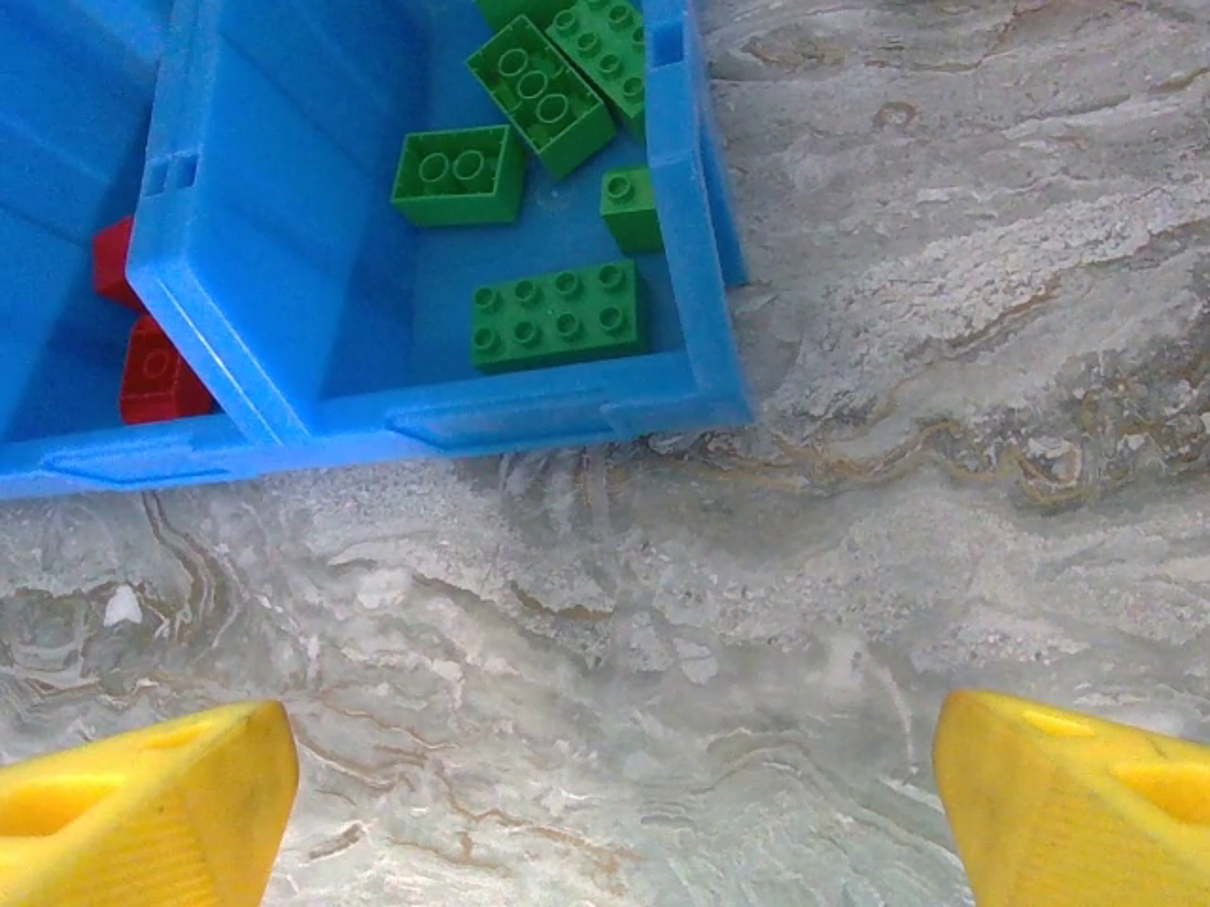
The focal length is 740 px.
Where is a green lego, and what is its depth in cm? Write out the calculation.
Location: (460, 174)
Edge pixels: (396, 179), (525, 173)
Span in the image = √((525 - 396)² + (179 - 173)²) = 129 px
Physical span ≈ 5.4 cm
Depth = focal length × physical span / span in the image = 740 × 5.4 / 129 = 31.0 cm
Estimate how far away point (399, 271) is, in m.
0.30
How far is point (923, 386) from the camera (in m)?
0.24
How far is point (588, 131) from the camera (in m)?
0.28
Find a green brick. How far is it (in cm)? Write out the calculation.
Location: (560, 118)
Edge pixels: (510, 120), (574, 70)
Span in the image = √((574 - 510)² + (120 - 70)²) = 81 px
Physical span ≈ 3.2 cm
Depth = focal length × physical span / span in the image = 740 × 3.2 / 81 = 29.2 cm
